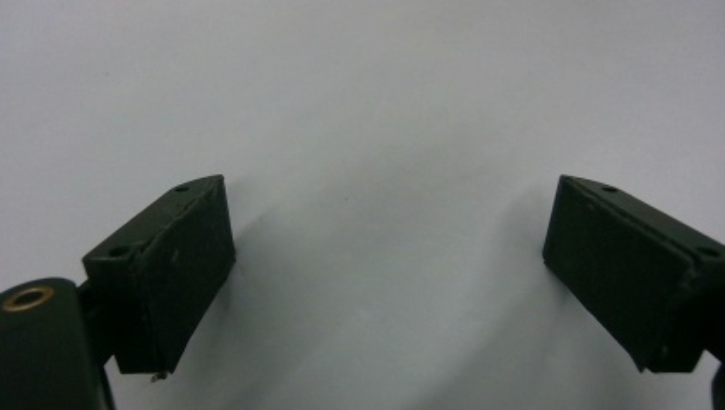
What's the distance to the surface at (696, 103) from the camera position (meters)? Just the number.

0.124

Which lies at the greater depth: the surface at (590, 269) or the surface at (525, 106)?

surface at (525, 106)

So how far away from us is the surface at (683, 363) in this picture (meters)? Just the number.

0.062

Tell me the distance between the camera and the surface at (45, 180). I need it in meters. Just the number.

0.111

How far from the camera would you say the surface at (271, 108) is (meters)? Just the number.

0.122

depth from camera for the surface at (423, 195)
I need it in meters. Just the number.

0.110

